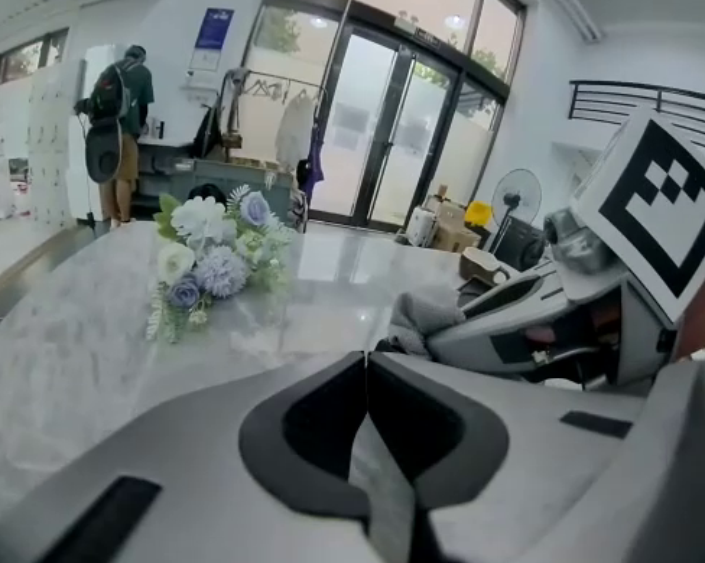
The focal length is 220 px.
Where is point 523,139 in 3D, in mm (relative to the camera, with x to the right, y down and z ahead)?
(2530, -2014, 2249)

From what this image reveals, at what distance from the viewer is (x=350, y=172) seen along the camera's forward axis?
2.460 meters

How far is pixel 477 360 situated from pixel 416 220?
2631 mm

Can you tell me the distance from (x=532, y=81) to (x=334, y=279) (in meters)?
4.077

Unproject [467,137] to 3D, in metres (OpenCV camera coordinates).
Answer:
(1.626, -1.992, 2.430)

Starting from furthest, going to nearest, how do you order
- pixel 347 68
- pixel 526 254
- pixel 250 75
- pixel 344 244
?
pixel 526 254, pixel 347 68, pixel 250 75, pixel 344 244

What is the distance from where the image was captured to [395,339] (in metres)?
0.162

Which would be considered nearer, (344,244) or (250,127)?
(344,244)

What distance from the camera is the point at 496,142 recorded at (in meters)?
2.457

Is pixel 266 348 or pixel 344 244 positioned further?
pixel 344 244

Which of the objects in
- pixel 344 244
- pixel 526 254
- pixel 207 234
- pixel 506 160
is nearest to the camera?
pixel 207 234

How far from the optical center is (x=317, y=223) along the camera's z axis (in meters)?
2.692

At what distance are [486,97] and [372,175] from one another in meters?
2.123

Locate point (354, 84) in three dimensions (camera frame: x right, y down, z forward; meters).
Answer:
(-0.003, -2.189, 1.854)

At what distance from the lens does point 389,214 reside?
2.899 meters

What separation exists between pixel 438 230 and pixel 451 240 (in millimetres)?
225

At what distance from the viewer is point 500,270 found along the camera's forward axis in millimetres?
463

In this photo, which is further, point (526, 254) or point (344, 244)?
point (526, 254)

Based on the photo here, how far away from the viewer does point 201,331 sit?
0.212 meters

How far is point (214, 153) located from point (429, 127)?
2552mm

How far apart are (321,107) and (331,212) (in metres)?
1.277

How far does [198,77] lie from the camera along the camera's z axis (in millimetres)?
1259

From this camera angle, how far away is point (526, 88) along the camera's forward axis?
5.941ft
